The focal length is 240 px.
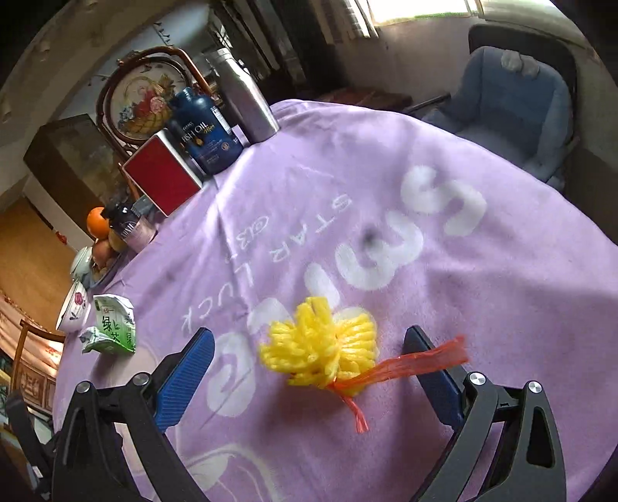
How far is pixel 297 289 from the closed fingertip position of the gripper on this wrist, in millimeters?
40

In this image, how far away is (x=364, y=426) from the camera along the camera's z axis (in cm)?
9.4

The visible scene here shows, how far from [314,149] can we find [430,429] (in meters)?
0.31

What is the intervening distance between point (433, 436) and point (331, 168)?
0.799ft

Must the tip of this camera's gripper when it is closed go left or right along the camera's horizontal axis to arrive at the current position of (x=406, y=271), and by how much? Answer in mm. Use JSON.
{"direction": "right", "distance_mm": 56}

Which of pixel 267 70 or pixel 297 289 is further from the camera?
pixel 267 70

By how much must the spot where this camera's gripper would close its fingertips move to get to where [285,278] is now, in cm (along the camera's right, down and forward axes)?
(-2.0, -2.5, 4.5)

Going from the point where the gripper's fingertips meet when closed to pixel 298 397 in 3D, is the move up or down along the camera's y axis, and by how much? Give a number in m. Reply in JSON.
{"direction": "down", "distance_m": 0.039}

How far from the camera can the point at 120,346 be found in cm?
19.7

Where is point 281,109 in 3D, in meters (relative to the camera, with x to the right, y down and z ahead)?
(-0.071, -0.369, 0.482)

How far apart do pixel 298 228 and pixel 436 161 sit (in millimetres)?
135

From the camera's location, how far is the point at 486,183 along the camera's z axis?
0.439ft

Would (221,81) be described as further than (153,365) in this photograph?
Yes

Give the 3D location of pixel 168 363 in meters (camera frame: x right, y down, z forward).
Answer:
(-0.057, 0.040, 0.077)

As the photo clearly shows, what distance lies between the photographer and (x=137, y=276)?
12.04 inches

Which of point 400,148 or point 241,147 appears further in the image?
point 241,147

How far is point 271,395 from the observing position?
125 millimetres

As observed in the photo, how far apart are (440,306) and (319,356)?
7.2 centimetres

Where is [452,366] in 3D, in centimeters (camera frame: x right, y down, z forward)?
(5.4, 4.0, 7.3)

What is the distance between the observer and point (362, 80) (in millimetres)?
1152

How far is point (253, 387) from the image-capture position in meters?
0.13

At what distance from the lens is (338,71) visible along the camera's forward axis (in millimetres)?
1236

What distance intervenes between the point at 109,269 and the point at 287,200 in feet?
1.43

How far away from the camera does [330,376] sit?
0.282ft

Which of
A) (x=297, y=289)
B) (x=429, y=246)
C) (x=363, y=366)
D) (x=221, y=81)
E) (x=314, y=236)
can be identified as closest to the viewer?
(x=363, y=366)

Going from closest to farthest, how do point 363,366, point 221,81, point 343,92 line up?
point 363,366 → point 221,81 → point 343,92

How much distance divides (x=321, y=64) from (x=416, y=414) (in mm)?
1787
